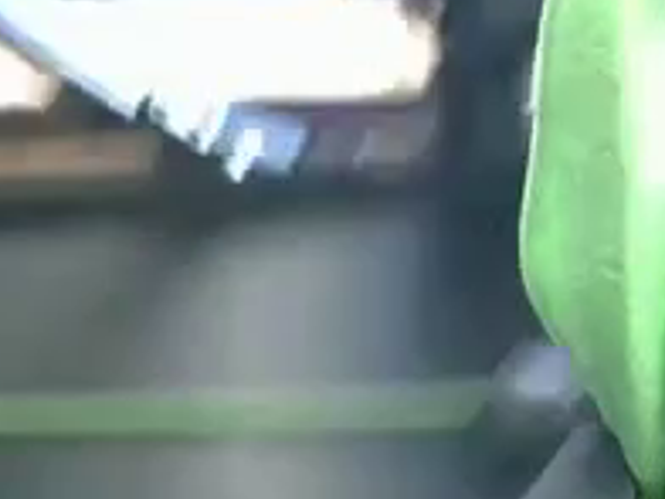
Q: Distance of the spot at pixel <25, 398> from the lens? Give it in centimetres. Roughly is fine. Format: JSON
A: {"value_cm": 48}
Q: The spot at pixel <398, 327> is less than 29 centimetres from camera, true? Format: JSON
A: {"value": false}
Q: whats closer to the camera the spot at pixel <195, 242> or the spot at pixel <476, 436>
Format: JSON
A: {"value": "spot at pixel <476, 436>"}
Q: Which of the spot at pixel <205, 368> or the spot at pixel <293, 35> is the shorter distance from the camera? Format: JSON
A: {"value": "spot at pixel <205, 368>"}
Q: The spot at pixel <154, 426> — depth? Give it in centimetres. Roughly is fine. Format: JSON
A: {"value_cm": 47}
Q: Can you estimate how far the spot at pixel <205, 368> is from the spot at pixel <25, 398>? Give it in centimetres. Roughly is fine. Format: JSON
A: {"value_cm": 7}
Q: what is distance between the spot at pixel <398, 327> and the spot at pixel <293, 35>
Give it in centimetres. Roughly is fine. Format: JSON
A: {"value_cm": 20}
